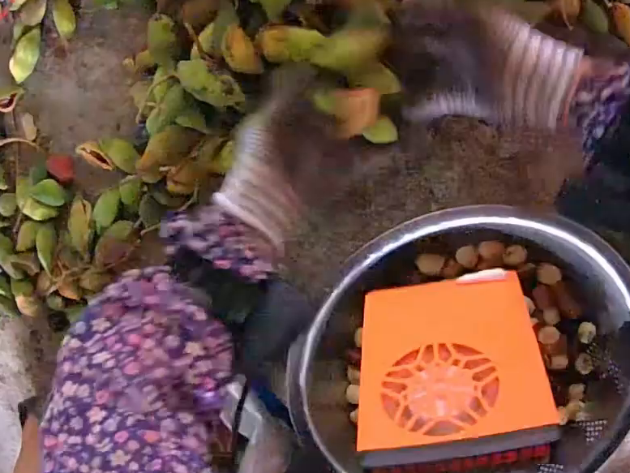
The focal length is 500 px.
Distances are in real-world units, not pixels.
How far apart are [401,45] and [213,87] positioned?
0.536 feet

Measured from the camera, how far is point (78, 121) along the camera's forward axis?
504mm

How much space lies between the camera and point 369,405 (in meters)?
0.216

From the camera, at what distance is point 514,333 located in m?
0.222

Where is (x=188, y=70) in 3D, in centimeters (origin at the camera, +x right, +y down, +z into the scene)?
(-11.5, -14.2, 41.4)

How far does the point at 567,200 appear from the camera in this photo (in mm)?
466

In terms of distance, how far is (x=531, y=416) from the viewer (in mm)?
183

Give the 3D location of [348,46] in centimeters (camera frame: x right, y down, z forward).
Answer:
(2.2, -14.0, 35.0)

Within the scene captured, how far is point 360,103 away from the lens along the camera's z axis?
0.353m

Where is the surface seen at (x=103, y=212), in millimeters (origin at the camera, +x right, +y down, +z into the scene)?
(-234, -22, 515)

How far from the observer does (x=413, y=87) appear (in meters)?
0.368

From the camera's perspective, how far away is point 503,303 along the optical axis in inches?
9.38

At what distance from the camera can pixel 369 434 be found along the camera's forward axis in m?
0.203

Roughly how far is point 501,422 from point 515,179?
1.080 feet
